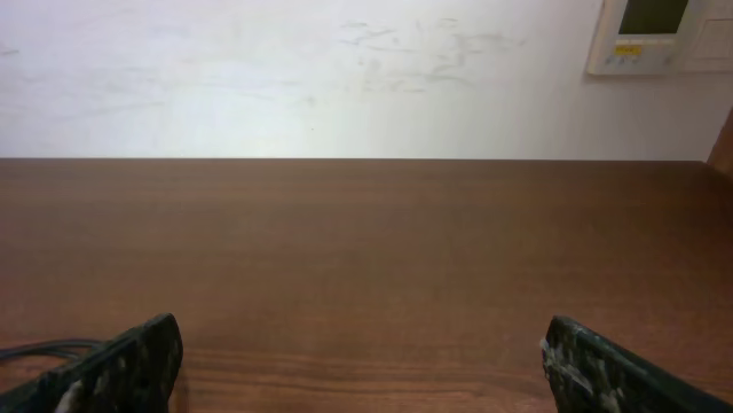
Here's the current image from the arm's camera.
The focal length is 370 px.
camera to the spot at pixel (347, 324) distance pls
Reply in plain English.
The z-distance from the camera to the spot at pixel (347, 324) is 31.8 centimeters.
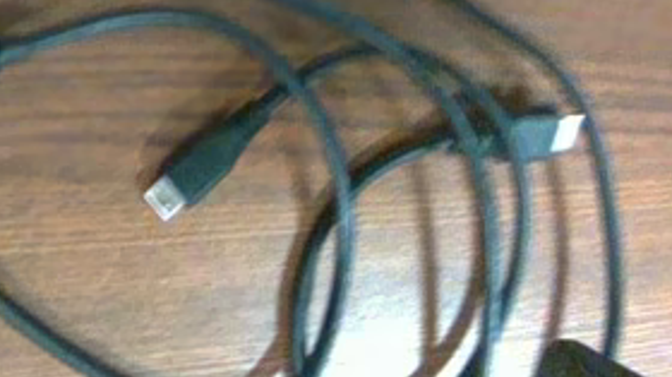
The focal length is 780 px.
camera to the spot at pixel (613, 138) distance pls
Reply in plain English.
The z-distance from the camera to the spot at pixel (613, 138) is 34.2 centimeters.
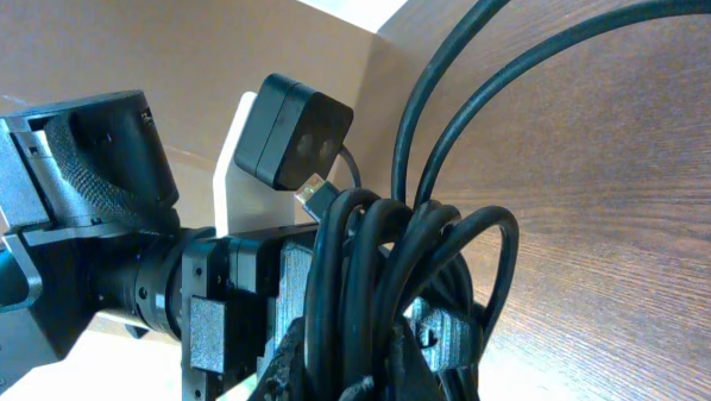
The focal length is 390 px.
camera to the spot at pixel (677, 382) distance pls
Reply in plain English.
The z-distance from the camera to the spot at pixel (677, 382) is 19.3 centimeters.
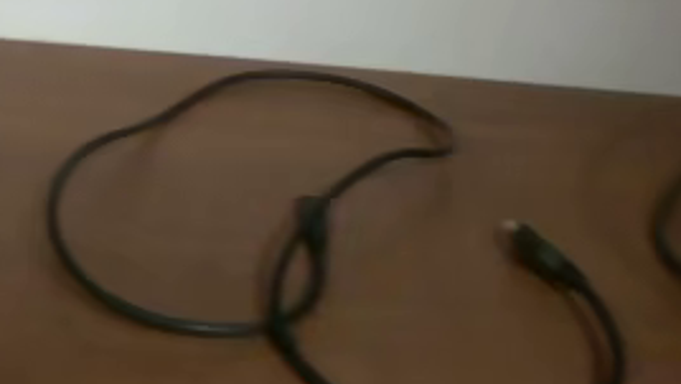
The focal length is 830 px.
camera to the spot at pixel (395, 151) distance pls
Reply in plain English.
The z-distance from the camera to the spot at pixel (395, 151) is 52.3 centimeters.
